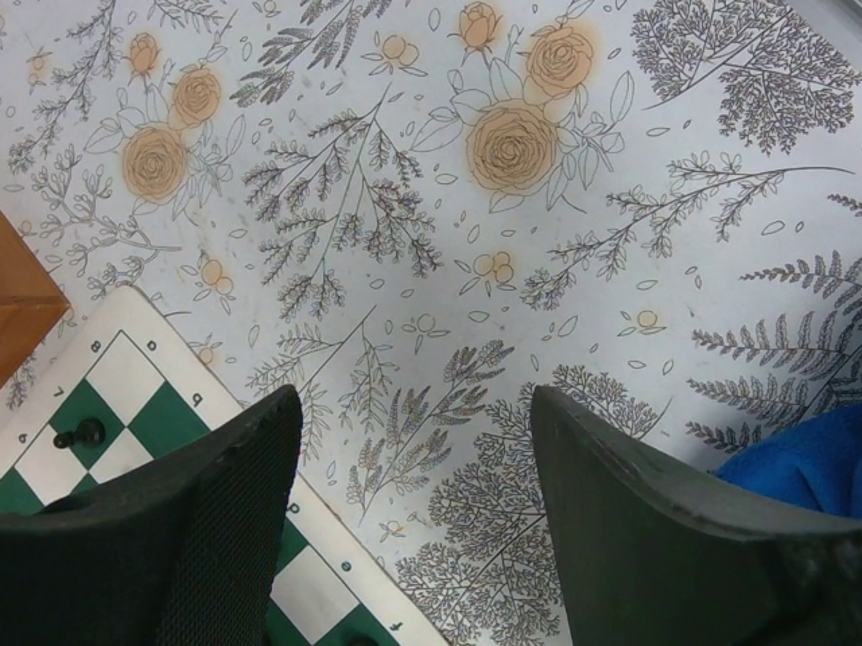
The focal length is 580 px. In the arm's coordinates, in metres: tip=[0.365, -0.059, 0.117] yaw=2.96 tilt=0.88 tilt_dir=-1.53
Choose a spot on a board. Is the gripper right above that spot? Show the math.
Board: at (127, 377)
Spot straight below the gripper: (486, 364)
Gap right in the picture: about -0.189 m
Gap up in the picture: about -0.009 m
Picture right, in the arm's axes = (cos(yaw), sin(yaw)) = (cos(2.96), sin(2.96)) = (-0.984, 0.181)
Picture up, in the arm's axes = (-sin(yaw), cos(yaw)) = (-0.181, -0.984)
Move = gap right * picture right + gap up * picture up = -0.189 * (-0.984, 0.181) + (-0.009) * (-0.181, -0.984) = (0.188, -0.025) m
New position = tip + move = (0.365, -0.059) + (0.188, -0.025) = (0.553, -0.084) m
Distance to move = sqrt(0.188^2 + (-0.025)^2) = 0.190 m
Lined up (within 0.02 m)? 0.190 >= 0.02, so no
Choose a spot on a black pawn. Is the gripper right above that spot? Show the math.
Black pawn: at (88, 436)
Spot straight below the gripper: (486, 364)
Gap right in the picture: about -0.210 m
Gap up in the picture: about -0.042 m
Picture right, in the arm's axes = (cos(yaw), sin(yaw)) = (cos(2.96), sin(2.96)) = (-0.984, 0.181)
Picture up, in the arm's axes = (-sin(yaw), cos(yaw)) = (-0.181, -0.984)
Move = gap right * picture right + gap up * picture up = -0.210 * (-0.984, 0.181) + (-0.042) * (-0.181, -0.984) = (0.214, 0.003) m
New position = tip + move = (0.365, -0.059) + (0.214, 0.003) = (0.579, -0.056) m
Distance to move = sqrt(0.214^2 + 0.003^2) = 0.214 m
Lined up (within 0.02 m)? 0.214 >= 0.02, so no
